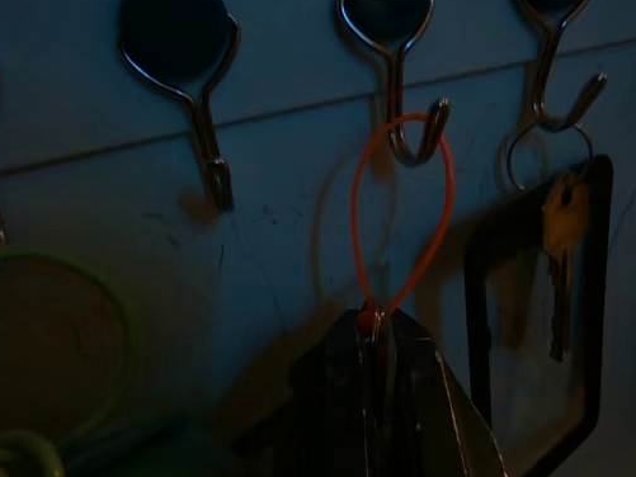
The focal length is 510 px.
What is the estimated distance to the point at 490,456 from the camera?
6.9 centimetres

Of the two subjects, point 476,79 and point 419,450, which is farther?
point 476,79

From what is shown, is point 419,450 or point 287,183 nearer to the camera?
point 419,450

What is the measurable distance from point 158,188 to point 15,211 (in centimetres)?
2.6

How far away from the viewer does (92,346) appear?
106mm

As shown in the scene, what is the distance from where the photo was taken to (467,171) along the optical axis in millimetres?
129

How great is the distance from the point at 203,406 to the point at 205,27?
0.085 metres

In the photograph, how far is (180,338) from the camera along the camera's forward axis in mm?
115

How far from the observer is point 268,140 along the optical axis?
108mm

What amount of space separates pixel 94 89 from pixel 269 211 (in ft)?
0.137

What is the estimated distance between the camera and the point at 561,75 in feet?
0.422

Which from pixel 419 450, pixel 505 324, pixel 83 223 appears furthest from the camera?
pixel 505 324

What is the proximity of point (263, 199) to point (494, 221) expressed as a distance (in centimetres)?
5.5

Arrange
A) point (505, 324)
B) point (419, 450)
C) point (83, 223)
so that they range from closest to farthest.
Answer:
1. point (419, 450)
2. point (83, 223)
3. point (505, 324)

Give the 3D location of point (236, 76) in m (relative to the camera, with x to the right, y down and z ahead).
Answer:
(-0.016, -0.031, 0.100)

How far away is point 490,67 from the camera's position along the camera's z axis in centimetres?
12.1

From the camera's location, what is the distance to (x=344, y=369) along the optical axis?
0.084m

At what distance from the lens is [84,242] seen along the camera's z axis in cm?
10.0

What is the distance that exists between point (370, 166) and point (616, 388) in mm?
142

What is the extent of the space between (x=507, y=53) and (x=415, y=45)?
2.7 centimetres

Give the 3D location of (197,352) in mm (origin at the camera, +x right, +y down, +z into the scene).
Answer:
(-28, 27, 117)

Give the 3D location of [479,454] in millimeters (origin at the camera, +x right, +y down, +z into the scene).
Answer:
(23, 31, 69)

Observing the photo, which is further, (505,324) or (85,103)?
(505,324)
